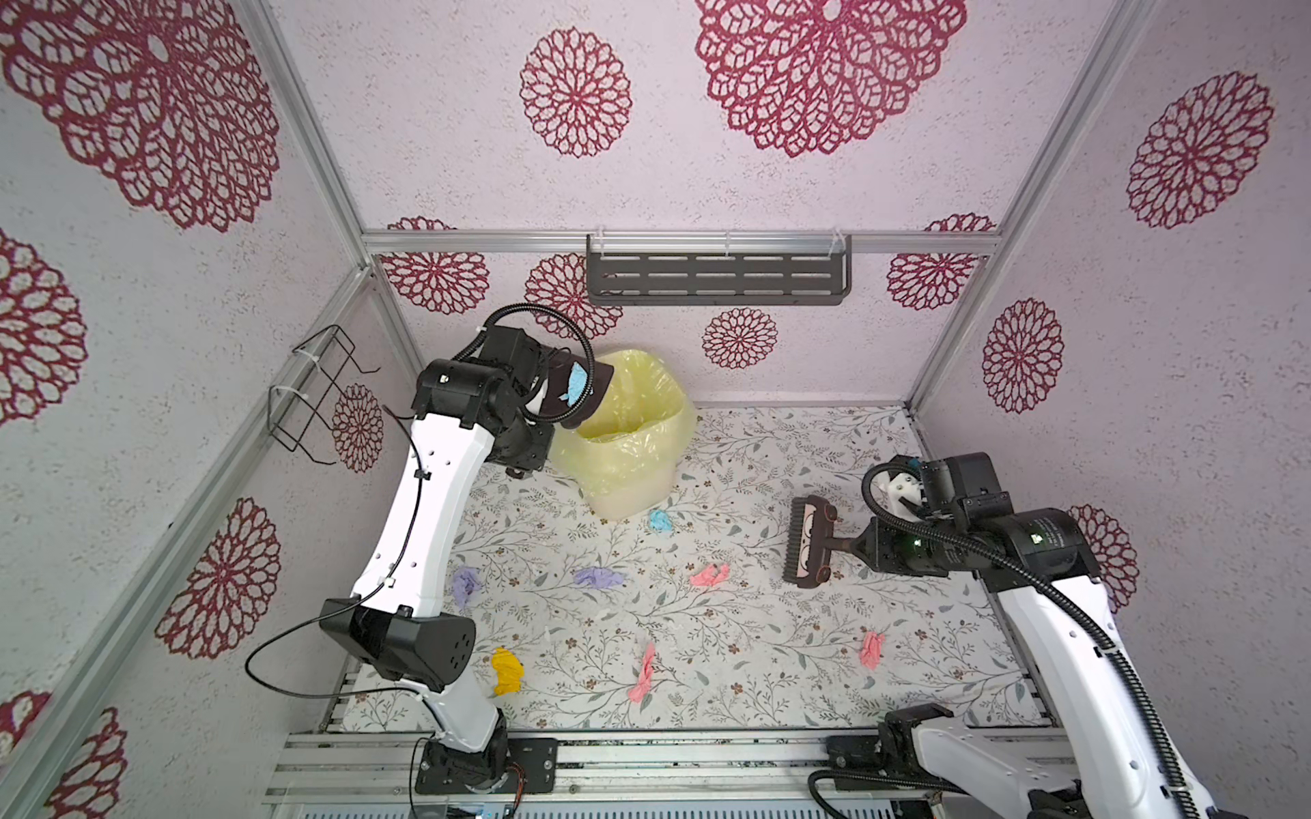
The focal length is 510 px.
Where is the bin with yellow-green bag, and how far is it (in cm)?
(628, 453), 81.2 cm
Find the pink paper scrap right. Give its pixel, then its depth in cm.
(872, 643), 86.4 cm
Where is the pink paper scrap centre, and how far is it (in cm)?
(713, 575), 94.6 cm
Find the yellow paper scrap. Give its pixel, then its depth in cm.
(510, 671), 83.4 cm
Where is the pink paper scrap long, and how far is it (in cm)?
(638, 694), 81.4 cm
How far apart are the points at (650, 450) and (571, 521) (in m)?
0.296
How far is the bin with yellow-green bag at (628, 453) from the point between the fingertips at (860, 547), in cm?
36.9
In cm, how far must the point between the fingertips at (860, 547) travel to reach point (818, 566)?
10.0
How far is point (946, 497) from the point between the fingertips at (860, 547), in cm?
19.9
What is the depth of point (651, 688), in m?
0.830
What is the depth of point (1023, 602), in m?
0.436
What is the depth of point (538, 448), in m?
0.658
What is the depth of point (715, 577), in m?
0.937
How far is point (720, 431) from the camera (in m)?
1.191
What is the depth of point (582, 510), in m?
1.047
